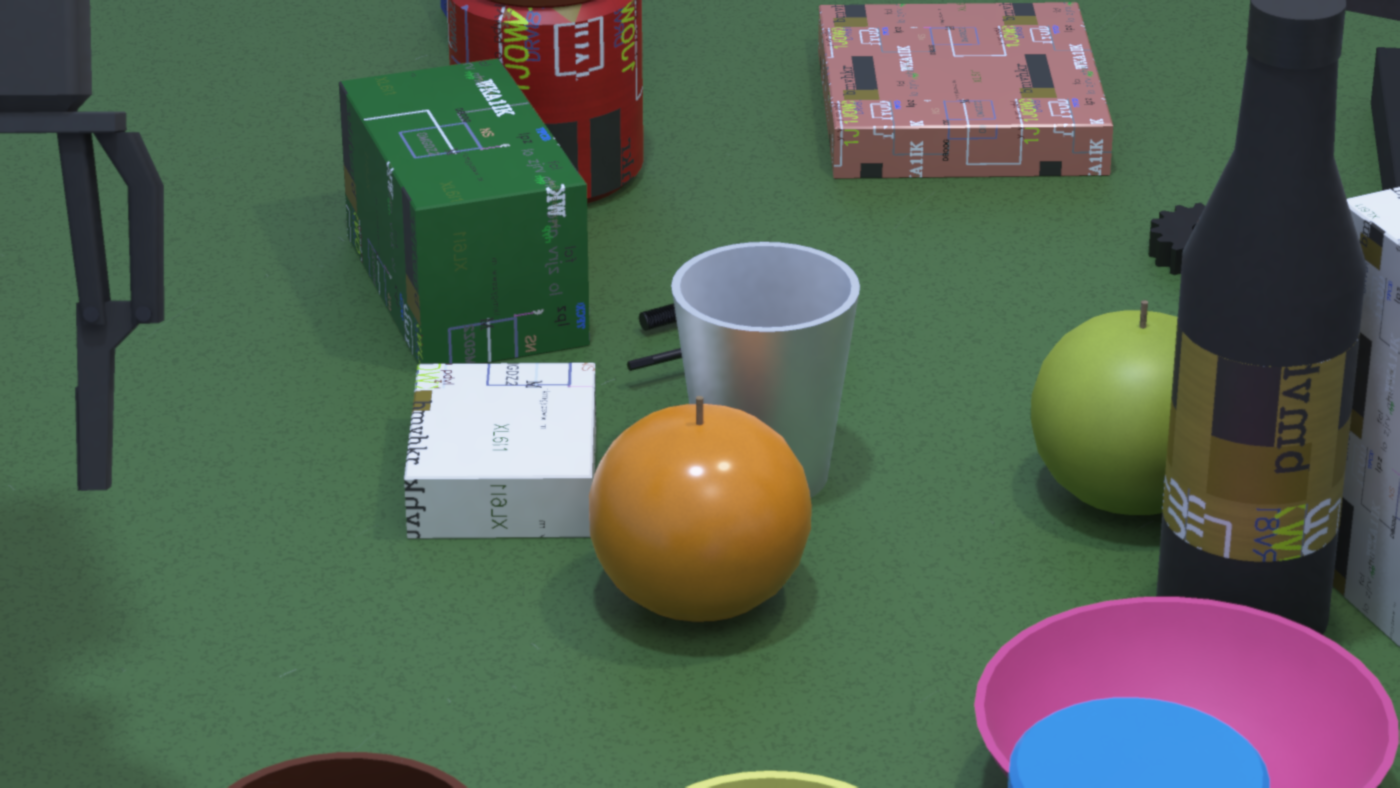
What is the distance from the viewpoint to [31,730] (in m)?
1.150

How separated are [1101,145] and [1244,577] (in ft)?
1.207

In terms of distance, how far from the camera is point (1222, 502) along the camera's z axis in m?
1.157

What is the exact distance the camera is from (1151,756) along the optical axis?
91.9cm

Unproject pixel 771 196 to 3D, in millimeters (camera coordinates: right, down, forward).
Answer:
(31, -85, 1486)

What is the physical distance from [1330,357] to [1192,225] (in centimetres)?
31.2

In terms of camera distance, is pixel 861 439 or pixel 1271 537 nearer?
pixel 1271 537

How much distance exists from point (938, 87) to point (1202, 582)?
40.4 cm

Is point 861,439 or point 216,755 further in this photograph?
point 861,439

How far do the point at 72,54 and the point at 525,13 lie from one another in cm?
45.9

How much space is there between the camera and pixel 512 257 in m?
1.342

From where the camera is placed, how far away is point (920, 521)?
1.261 m

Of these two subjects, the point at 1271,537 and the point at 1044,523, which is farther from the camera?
the point at 1044,523

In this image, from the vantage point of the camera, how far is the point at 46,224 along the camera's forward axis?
146.5 cm

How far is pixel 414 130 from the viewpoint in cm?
137.7

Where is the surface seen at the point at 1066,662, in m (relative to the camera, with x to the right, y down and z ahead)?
(0.121, 0.089, 1.146)

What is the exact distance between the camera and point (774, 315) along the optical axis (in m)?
1.286
